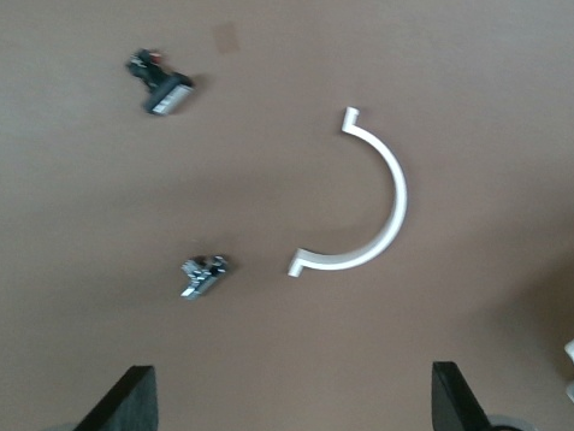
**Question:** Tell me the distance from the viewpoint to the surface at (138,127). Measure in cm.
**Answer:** Around 51.4 cm.

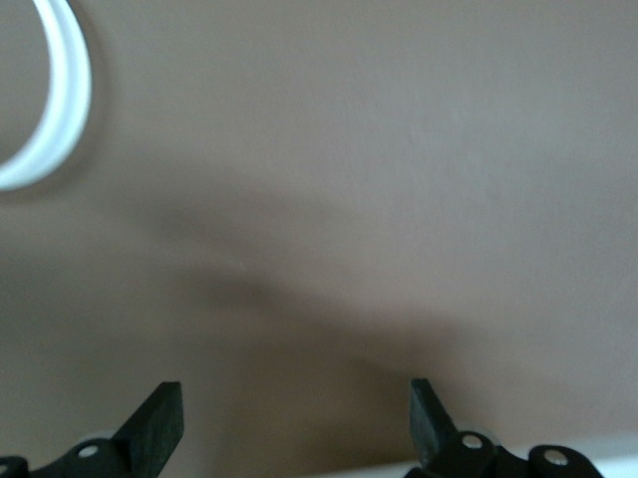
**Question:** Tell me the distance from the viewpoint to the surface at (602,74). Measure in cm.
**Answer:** Around 24.4 cm.

